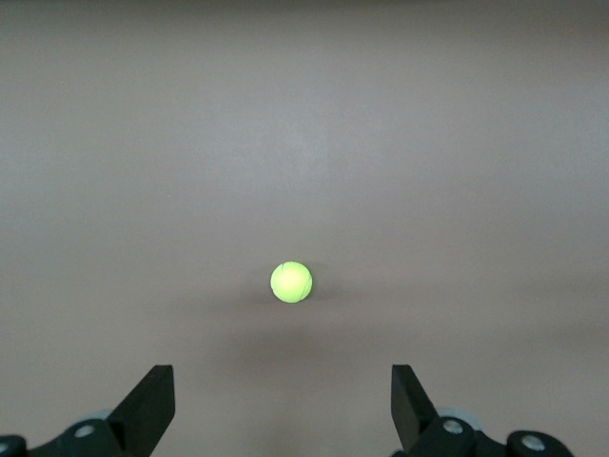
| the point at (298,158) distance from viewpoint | 57.5 cm |
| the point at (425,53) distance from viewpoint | 55.0 cm |
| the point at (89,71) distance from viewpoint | 55.6 cm |
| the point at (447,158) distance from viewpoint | 57.4 cm |
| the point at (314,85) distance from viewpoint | 56.3 cm |
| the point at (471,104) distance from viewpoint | 56.5 cm |
